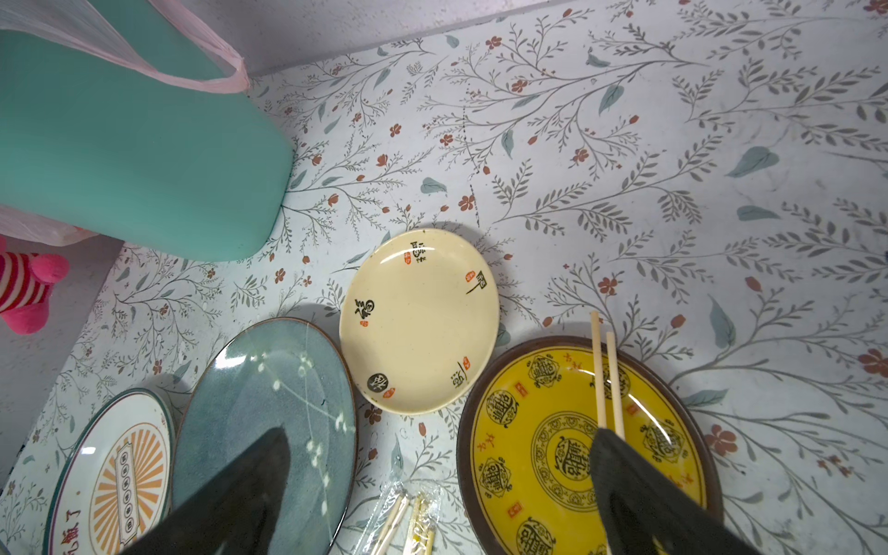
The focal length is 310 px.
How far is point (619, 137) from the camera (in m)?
0.27
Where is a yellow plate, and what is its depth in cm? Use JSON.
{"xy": [505, 432], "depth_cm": 22.9}
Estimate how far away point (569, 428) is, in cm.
21.6
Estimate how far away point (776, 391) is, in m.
0.19
